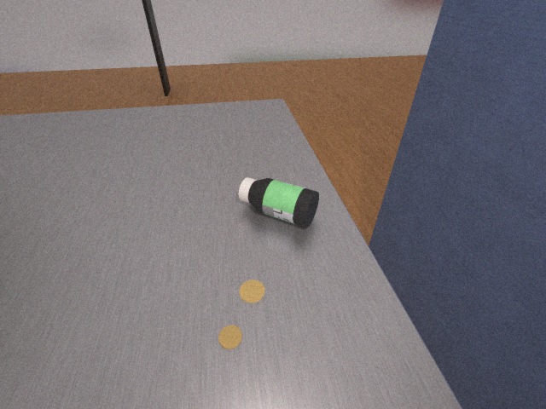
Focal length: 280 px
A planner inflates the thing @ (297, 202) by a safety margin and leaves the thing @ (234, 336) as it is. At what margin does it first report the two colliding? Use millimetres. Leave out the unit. 128
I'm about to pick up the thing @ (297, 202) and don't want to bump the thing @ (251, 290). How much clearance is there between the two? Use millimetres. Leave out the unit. 80
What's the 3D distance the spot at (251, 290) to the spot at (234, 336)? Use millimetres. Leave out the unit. 45
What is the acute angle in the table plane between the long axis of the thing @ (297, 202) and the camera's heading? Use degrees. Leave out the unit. 63
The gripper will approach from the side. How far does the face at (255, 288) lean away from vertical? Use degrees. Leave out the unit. 90
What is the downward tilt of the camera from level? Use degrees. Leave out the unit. 39
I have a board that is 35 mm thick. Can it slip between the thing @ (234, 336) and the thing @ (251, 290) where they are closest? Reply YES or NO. NO
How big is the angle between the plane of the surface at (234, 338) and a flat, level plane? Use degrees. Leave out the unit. 0
